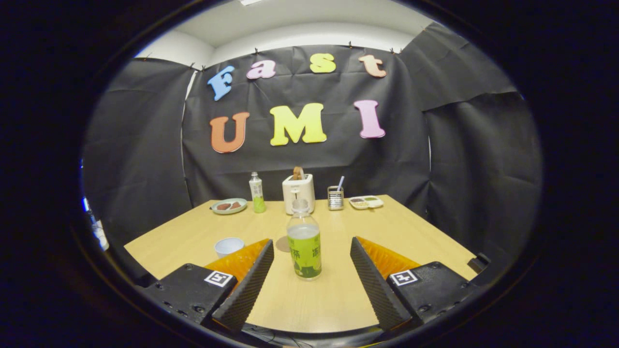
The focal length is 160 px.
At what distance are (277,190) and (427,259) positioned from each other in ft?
2.842

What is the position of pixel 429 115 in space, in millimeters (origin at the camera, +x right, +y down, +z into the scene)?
(780, -480, 741)

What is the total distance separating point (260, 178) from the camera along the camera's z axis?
93.1 centimetres

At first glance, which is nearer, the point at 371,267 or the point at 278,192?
the point at 371,267

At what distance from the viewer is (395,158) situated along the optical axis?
2.953ft

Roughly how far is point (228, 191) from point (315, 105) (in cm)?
86.8

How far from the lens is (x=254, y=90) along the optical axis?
876 mm

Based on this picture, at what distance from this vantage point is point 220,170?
92.4 centimetres

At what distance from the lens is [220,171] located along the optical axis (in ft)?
3.033

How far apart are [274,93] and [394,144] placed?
88.9cm

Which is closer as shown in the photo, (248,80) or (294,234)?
(294,234)

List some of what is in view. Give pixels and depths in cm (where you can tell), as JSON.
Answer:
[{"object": "table", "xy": [333, 295]}, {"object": "little rack", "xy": [335, 197], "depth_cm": 71.8}, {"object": "bottle", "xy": [303, 241], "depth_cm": 23.8}, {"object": "cup", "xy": [228, 246], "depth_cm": 28.2}, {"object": "toaster", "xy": [298, 193], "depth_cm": 64.1}, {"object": "wall", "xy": [145, 145]}]

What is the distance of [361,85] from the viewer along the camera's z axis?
0.852 m

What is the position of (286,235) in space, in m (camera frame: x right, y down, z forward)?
(-0.095, 0.228, 0.492)

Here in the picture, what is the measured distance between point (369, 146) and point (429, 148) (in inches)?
17.84

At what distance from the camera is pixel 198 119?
872 millimetres

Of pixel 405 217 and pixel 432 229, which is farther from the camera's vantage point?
pixel 405 217

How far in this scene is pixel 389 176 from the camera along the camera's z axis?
916 millimetres
